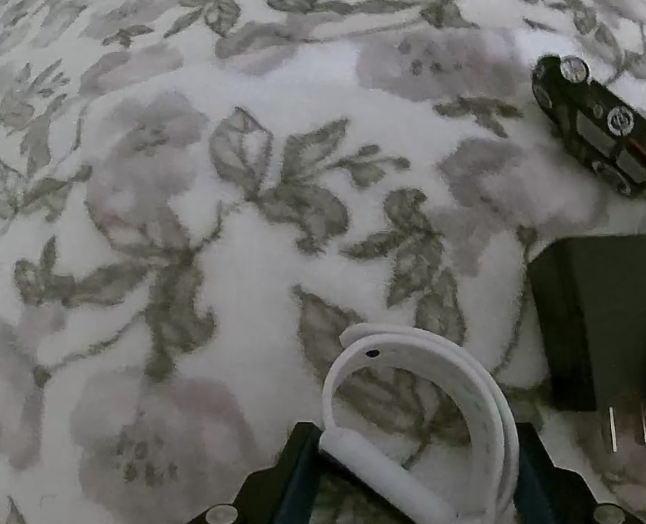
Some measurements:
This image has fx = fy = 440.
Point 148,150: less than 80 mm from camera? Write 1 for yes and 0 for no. 0
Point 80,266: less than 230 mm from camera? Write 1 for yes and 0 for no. 1
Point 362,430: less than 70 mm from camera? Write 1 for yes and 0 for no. 0
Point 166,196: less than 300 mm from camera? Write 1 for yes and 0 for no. 1
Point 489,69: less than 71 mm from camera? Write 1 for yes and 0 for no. 0
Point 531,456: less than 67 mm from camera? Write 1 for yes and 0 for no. 0
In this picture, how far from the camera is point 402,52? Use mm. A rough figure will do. Point 402,52 lies at roughly 172 mm from the camera.
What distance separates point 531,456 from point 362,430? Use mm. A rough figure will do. In the real scene, point 531,456 and point 362,430 are separated by 54 mm, point to point.
